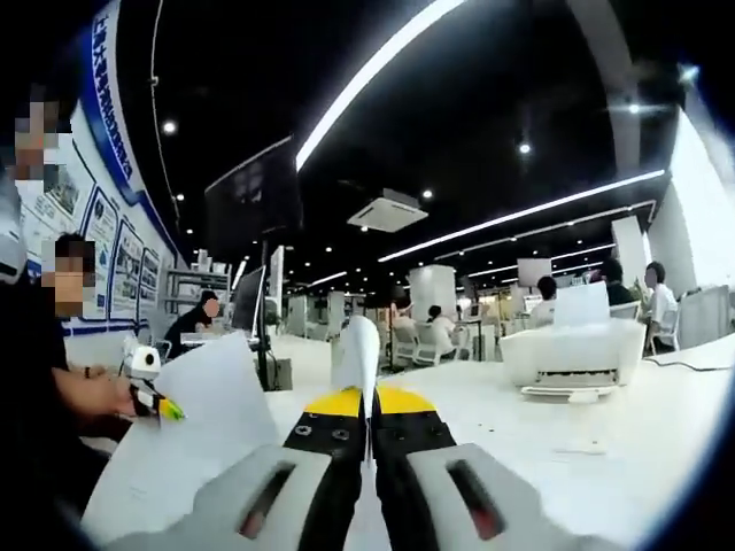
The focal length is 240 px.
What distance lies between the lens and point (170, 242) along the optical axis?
361.9 cm

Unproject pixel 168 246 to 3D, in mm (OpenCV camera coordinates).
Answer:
(-3919, -643, 3492)

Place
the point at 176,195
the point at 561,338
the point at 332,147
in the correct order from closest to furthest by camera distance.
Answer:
the point at 561,338 < the point at 332,147 < the point at 176,195

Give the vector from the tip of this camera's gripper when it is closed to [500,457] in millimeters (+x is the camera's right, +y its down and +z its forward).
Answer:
(179, 204, 112)

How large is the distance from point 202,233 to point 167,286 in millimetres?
1327

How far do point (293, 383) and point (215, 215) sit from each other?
1.484 meters

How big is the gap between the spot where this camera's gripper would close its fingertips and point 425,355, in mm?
3147

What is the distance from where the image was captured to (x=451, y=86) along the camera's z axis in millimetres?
1597

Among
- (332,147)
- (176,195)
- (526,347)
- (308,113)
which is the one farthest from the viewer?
(176,195)

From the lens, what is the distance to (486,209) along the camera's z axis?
371.2 cm

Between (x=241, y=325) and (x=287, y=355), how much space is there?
1.134 meters

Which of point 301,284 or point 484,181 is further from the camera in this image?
point 301,284

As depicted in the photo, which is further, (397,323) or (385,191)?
(397,323)

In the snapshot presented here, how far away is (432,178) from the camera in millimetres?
3046

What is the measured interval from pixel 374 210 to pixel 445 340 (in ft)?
6.527

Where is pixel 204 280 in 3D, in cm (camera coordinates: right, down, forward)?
(-339.5, 3.3, 419.1)

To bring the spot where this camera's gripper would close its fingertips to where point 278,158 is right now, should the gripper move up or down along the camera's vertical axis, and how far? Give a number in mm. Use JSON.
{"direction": "up", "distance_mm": 486}

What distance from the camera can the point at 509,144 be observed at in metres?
2.217

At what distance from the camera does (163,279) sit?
335.3cm

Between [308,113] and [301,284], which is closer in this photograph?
[308,113]

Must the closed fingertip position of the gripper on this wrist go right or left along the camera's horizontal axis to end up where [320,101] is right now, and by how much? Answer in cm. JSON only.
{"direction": "left", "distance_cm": 46.3}

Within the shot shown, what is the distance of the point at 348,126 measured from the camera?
7.119 ft

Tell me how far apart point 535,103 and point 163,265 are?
19.786 ft

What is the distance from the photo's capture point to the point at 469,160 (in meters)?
2.615

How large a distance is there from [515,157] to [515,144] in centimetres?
27.2

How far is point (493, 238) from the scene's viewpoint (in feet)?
15.838

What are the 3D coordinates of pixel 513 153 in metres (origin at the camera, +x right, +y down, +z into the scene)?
(1.832, -1.591, 2.347)
